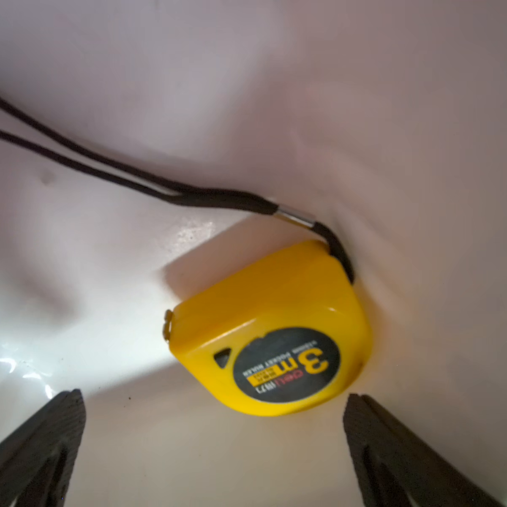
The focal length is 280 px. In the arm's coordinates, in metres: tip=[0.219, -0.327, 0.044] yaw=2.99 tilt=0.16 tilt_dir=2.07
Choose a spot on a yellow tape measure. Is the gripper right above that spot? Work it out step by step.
Yellow tape measure: pixel (270, 336)
Spot straight below the gripper: (215, 384)
Offset right in the image: about 0.018 m
Offset up in the image: about 0.021 m
Image right, in the arm's axes = (cos(yaw), sin(yaw)) = (cos(2.99), sin(2.99)) = (-0.989, 0.151)
Image up, in the arm's axes = (-sin(yaw), cos(yaw)) = (-0.151, -0.989)
Move = offset right * image right + offset up * image up = 0.018 * (-0.989, 0.151) + 0.021 * (-0.151, -0.989) = (-0.021, -0.018) m
Goal = tip + move = (0.219, -0.327) + (-0.021, -0.018) = (0.198, -0.345) m
Distance to move = sqrt((-0.021)^2 + (-0.018)^2) = 0.028 m
Lined up (within 0.02 m)? 0.028 >= 0.02, so no
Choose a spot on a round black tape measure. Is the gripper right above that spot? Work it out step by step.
Round black tape measure: pixel (287, 363)
Spot straight below the gripper: (215, 384)
Offset right in the image: about 0.025 m
Offset up in the image: about 0.009 m
Image right, in the arm's axes = (cos(yaw), sin(yaw)) = (cos(2.99), sin(2.99)) = (-0.989, 0.151)
Image up, in the arm's axes = (-sin(yaw), cos(yaw)) = (-0.151, -0.989)
Move = offset right * image right + offset up * image up = 0.025 * (-0.989, 0.151) + 0.009 * (-0.151, -0.989) = (-0.026, -0.005) m
Goal = tip + move = (0.219, -0.327) + (-0.026, -0.005) = (0.193, -0.332) m
Distance to move = sqrt((-0.026)^2 + (-0.005)^2) = 0.026 m
Lined up (within 0.02 m)? 0.026 >= 0.02, so no
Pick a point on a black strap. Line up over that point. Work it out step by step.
Black strap: pixel (183, 194)
Spot straight below the gripper: (215, 384)
Offset right in the image: about -0.007 m
Offset up in the image: about 0.062 m
Image right, in the arm's axes = (cos(yaw), sin(yaw)) = (cos(2.99), sin(2.99)) = (-0.989, 0.151)
Image up, in the arm's axes = (-sin(yaw), cos(yaw)) = (-0.151, -0.989)
Move = offset right * image right + offset up * image up = -0.007 * (-0.989, 0.151) + 0.062 * (-0.151, -0.989) = (-0.002, -0.062) m
Goal = tip + move = (0.219, -0.327) + (-0.002, -0.062) = (0.217, -0.389) m
Distance to move = sqrt((-0.002)^2 + (-0.062)^2) = 0.062 m
Lined up already (within 0.02 m)? 0.062 >= 0.02, so no
